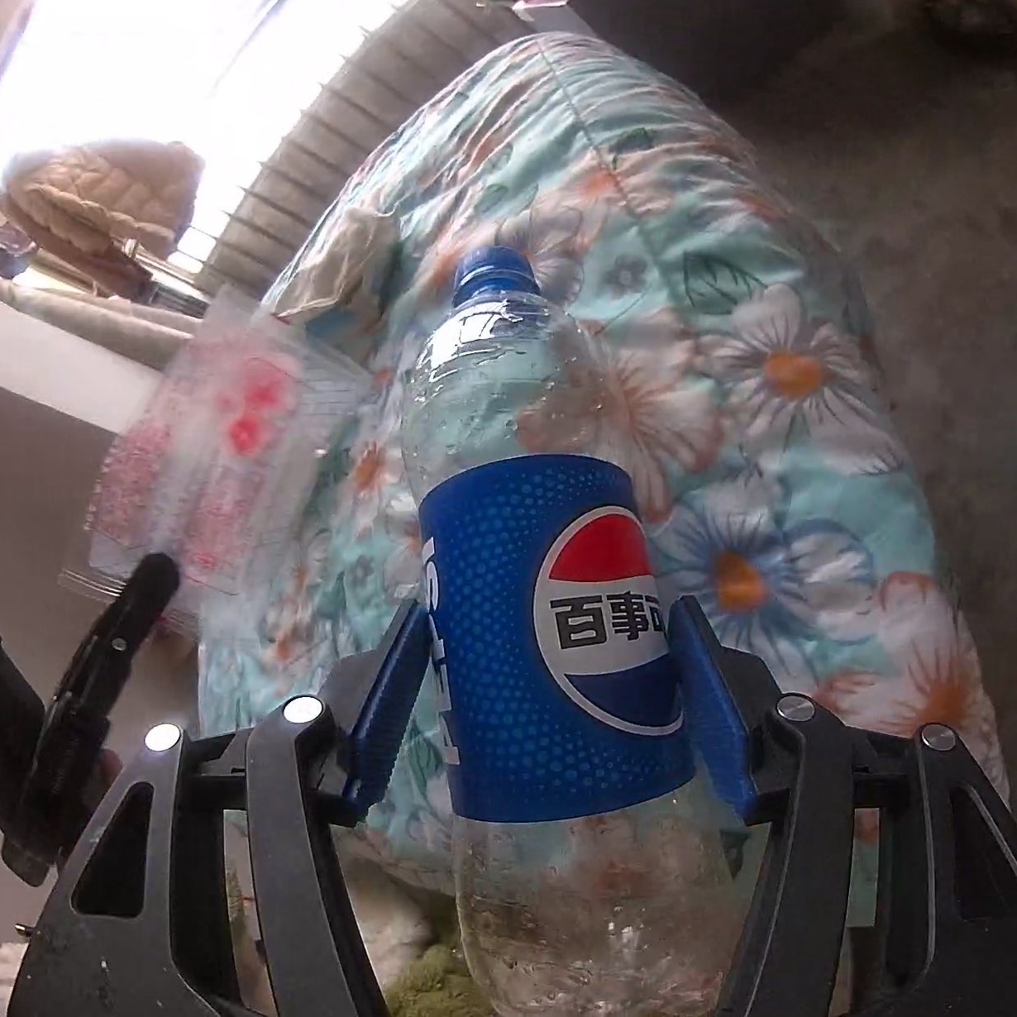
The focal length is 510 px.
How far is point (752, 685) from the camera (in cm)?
8.4
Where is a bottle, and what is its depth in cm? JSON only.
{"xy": [524, 526], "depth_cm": 10.5}
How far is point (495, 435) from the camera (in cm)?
11.7
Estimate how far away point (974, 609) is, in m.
0.39
